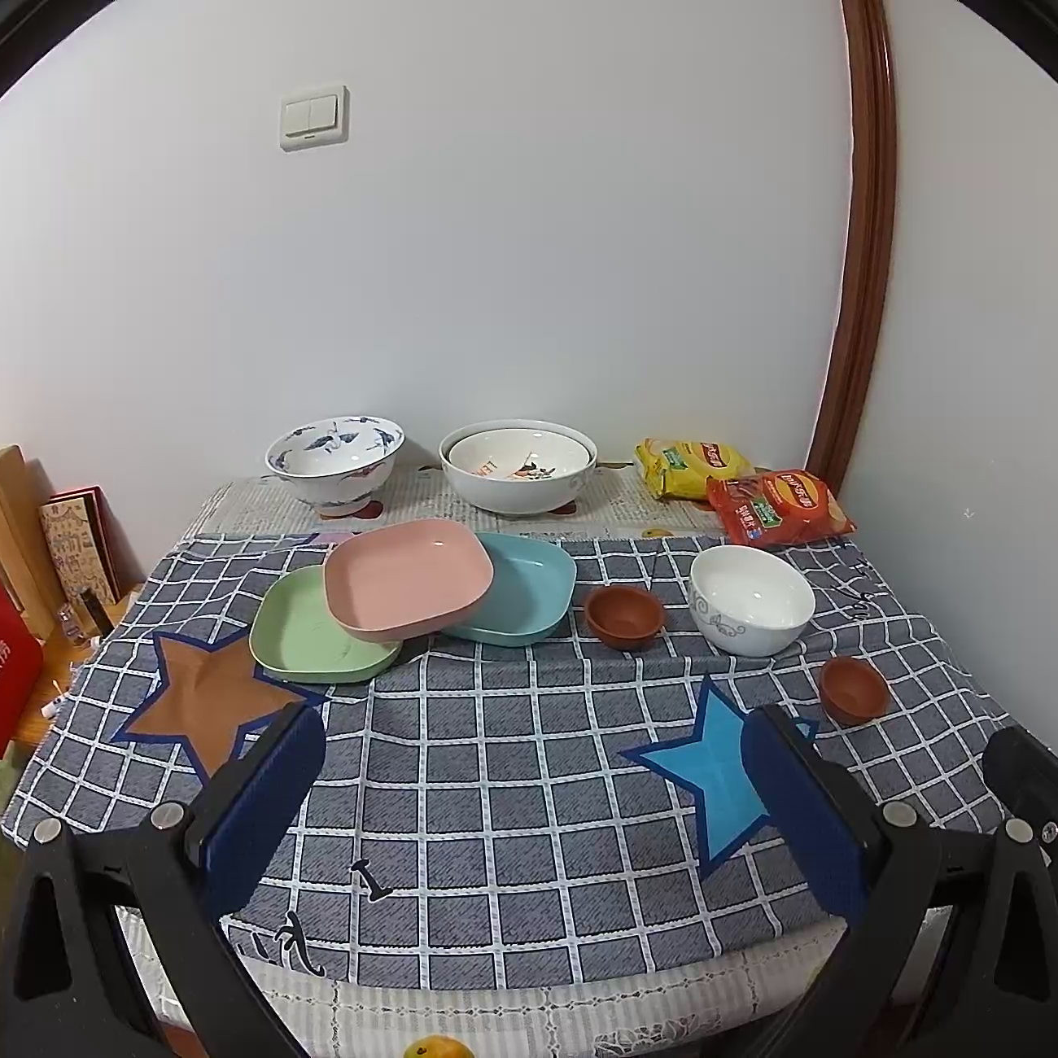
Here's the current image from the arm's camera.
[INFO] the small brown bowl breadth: 2.9 in
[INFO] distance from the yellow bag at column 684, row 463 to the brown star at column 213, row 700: 24.0 in
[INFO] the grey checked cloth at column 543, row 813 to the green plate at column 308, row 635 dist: 10.4 in
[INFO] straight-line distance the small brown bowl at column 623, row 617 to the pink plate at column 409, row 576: 7.8 in
